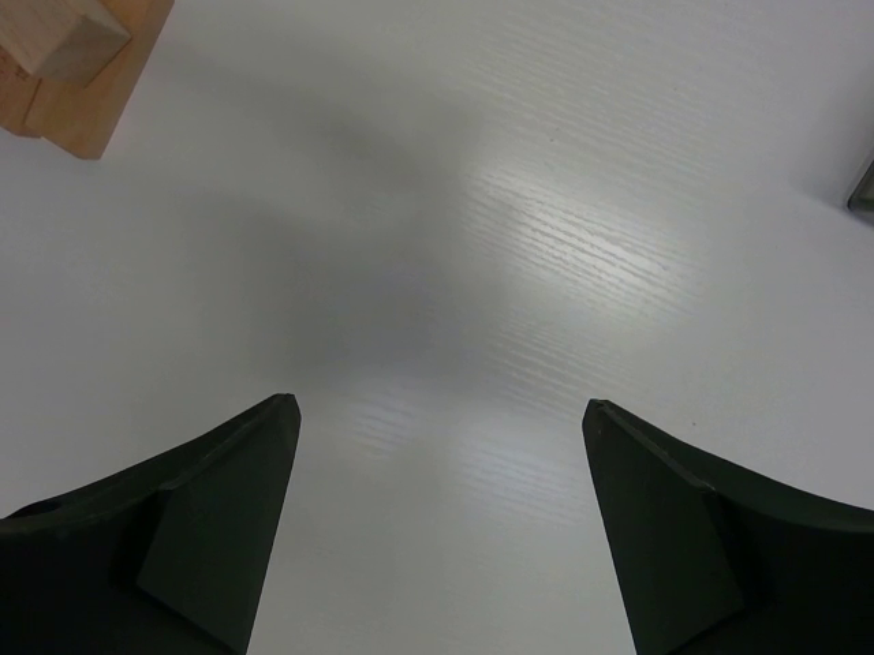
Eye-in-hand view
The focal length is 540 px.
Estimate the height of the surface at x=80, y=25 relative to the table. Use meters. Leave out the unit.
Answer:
0.040
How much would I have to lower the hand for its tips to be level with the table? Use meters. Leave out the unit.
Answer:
0.104
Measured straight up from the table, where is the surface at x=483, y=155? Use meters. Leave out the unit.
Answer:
0.000
